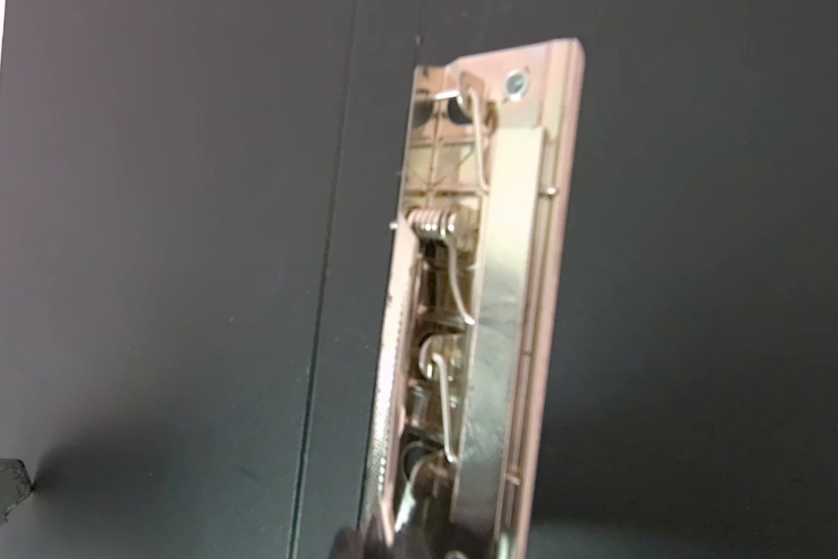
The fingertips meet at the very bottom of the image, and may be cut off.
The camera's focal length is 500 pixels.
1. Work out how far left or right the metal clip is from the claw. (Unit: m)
right: 0.018
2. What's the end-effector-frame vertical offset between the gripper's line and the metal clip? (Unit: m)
up: 0.036
